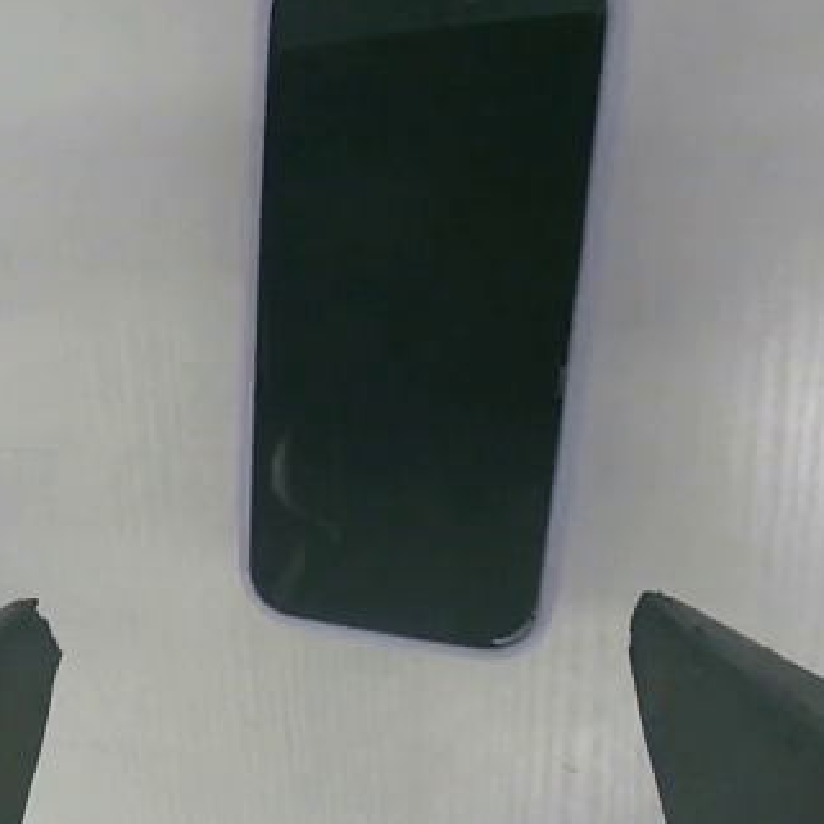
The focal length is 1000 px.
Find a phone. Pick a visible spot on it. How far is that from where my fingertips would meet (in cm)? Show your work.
Where the fingertips would meet: at (340, 617), depth: about 14.9 cm
Phone: at (435, 80), depth: about 20.5 cm
Forward = object depth - fingertip depth = 20.5 - 14.9 = 5.6 cm
Right of the fingertips: about 1.9 cm
Down from the fingertips: about -10.4 cm
Straight-line distance = sqrt(forward^2 + right^2 + down^2) = sqrt(5.6^2 + 1.9^2 + (-10.4)^2) = 12.0 cm
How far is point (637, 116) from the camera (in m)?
0.20
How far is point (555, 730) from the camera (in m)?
0.25
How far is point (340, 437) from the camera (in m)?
0.23
